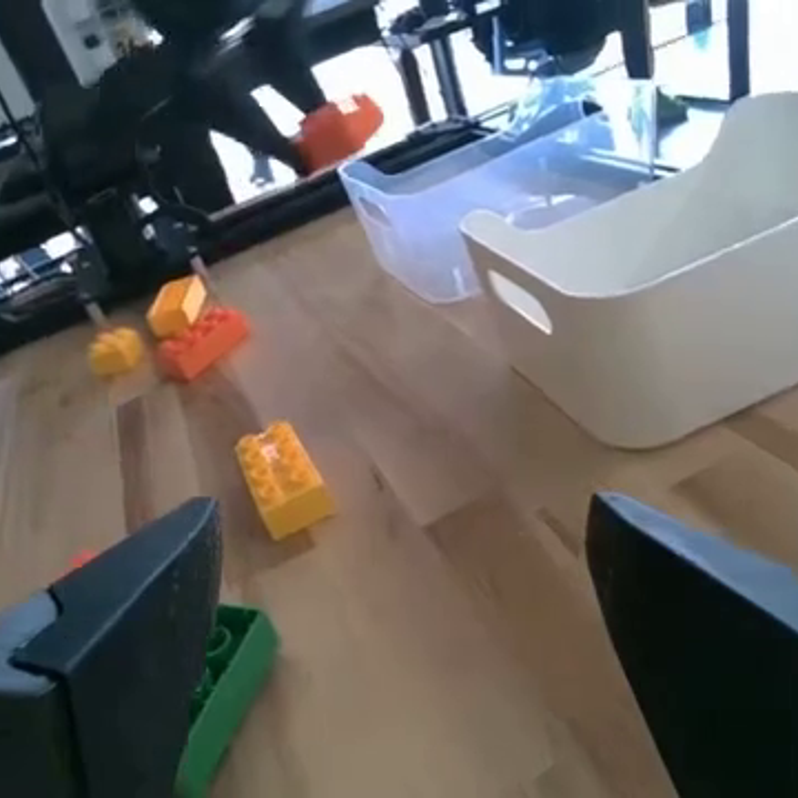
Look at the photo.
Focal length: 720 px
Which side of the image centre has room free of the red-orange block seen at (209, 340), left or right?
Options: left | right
right
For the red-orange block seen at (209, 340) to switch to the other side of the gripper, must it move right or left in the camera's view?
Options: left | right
right
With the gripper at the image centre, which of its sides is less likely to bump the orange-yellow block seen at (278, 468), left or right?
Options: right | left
right
